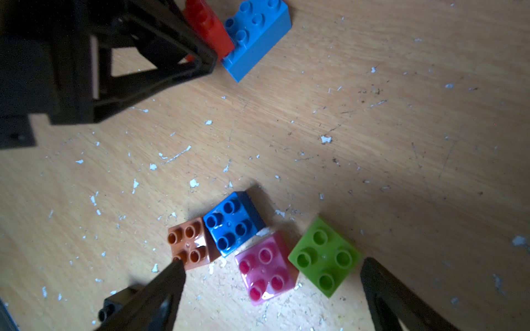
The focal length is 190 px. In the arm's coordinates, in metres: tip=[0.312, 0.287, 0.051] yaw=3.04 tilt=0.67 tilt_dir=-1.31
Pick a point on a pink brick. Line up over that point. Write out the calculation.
Pink brick: at (269, 275)
Going straight down, the gripper lands at: (279, 255)
Gap right in the picture: about -0.006 m
Gap up in the picture: about -0.012 m
Picture right, in the arm's axes = (cos(yaw), sin(yaw)) = (cos(3.04), sin(3.04)) = (-0.995, 0.101)
Picture up, in the arm's axes = (-sin(yaw), cos(yaw)) = (-0.101, -0.995)
Move = gap right * picture right + gap up * picture up = -0.006 * (-0.995, 0.101) + (-0.012) * (-0.101, -0.995) = (0.007, 0.011) m
Goal = tip + move = (0.312, 0.287) + (0.007, 0.011) = (0.319, 0.298) m
Distance to move = sqrt(0.007^2 + 0.011^2) = 0.013 m
Lined up to begin with (within 0.02 m)? 0.013 < 0.02, so yes
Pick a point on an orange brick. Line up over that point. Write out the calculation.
Orange brick: at (194, 248)
Going straight down, the gripper lands at: (279, 255)
Gap right in the picture: about -0.060 m
Gap up in the picture: about 0.000 m
Picture right, in the arm's axes = (cos(yaw), sin(yaw)) = (cos(3.04), sin(3.04)) = (-0.995, 0.101)
Picture up, in the arm's axes = (-sin(yaw), cos(yaw)) = (-0.101, -0.995)
Move = gap right * picture right + gap up * picture up = -0.060 * (-0.995, 0.101) + 0.000 * (-0.101, -0.995) = (0.060, -0.006) m
Goal = tip + move = (0.312, 0.287) + (0.060, -0.006) = (0.372, 0.281) m
Distance to move = sqrt(0.060^2 + (-0.006)^2) = 0.060 m
Lined up to begin with (within 0.02 m)? 0.060 >= 0.02, so no
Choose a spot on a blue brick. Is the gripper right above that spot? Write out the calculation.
Blue brick: at (260, 23)
Going straight down, the gripper lands at: (279, 255)
Gap right in the picture: about -0.014 m
Gap up in the picture: about 0.155 m
Picture right, in the arm's axes = (cos(yaw), sin(yaw)) = (cos(3.04), sin(3.04)) = (-0.995, 0.101)
Picture up, in the arm's axes = (-sin(yaw), cos(yaw)) = (-0.101, -0.995)
Move = gap right * picture right + gap up * picture up = -0.014 * (-0.995, 0.101) + 0.155 * (-0.101, -0.995) = (-0.002, -0.156) m
Goal = tip + move = (0.312, 0.287) + (-0.002, -0.156) = (0.310, 0.131) m
Distance to move = sqrt((-0.002)^2 + (-0.156)^2) = 0.156 m
Lined up (within 0.02 m)? 0.156 >= 0.02, so no
